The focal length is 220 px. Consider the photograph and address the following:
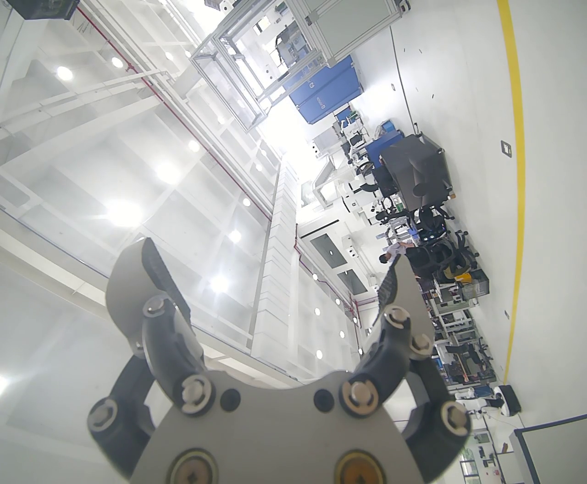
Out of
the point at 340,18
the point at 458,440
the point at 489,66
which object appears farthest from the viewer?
the point at 340,18

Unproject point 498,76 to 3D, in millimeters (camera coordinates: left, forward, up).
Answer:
(-1249, 1115, 965)

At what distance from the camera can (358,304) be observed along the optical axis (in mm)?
8308

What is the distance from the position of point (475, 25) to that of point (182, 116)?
5579 mm

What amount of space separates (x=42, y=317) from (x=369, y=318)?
27.706 feet

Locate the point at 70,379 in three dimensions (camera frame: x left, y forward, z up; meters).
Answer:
(2.129, 2.031, -1.363)

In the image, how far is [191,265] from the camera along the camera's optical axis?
3830 mm

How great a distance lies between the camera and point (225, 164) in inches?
219.91

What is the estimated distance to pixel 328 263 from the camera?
296.65 inches

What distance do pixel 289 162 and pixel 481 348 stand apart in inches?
285.45

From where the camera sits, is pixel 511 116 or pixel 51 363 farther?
pixel 51 363

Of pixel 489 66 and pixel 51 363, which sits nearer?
pixel 489 66

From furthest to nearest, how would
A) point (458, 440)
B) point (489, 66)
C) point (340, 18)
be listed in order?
point (340, 18) > point (489, 66) > point (458, 440)

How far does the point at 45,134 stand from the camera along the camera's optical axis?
2.501m

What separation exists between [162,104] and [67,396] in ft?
18.184

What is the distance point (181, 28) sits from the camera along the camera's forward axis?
5929 millimetres

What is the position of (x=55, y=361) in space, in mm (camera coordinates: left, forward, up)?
(2263, 1999, -1169)

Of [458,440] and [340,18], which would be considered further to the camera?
[340,18]

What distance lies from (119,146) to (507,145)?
5.018m

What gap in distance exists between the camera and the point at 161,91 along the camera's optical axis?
477.3 centimetres

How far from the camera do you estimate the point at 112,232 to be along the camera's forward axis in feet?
9.451

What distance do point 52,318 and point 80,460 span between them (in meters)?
1.418

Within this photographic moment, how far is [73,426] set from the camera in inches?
73.33
